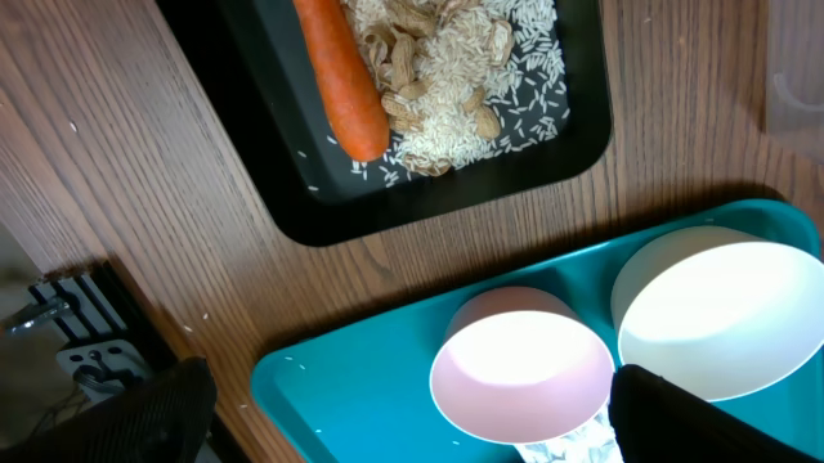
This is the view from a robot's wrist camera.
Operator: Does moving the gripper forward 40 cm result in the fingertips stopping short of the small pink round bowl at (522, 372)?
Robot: no
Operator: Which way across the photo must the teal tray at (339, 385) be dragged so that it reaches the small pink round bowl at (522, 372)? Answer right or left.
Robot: right
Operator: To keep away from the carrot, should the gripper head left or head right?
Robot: right
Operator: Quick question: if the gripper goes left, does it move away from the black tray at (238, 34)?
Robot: no
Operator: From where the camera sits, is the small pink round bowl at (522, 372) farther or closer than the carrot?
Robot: farther
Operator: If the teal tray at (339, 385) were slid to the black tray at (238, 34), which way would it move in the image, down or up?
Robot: up
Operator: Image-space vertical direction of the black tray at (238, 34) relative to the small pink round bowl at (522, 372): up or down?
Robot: up
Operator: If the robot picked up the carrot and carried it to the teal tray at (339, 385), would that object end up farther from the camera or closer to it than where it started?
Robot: farther
